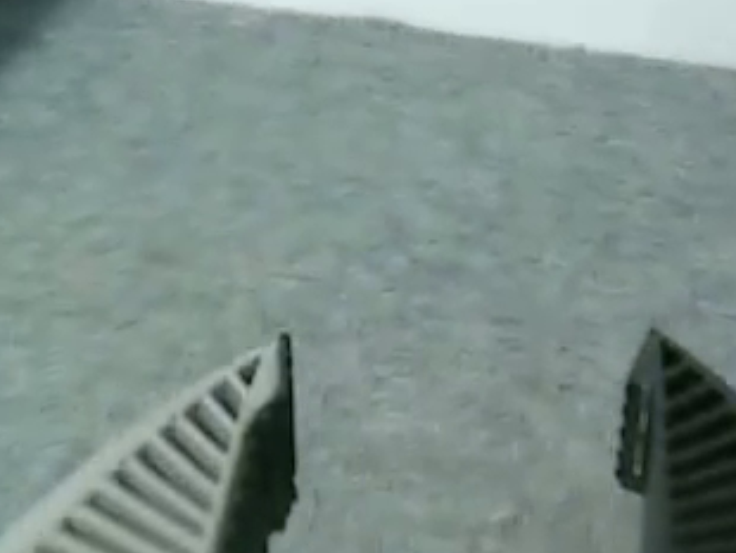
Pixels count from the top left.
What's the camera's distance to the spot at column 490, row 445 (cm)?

39.8cm

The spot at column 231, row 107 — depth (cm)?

52.5cm

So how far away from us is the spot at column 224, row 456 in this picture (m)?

0.108m

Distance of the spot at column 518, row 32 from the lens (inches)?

22.4in

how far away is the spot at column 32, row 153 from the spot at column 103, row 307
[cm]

10.5cm

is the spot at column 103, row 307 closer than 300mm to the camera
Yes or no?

No

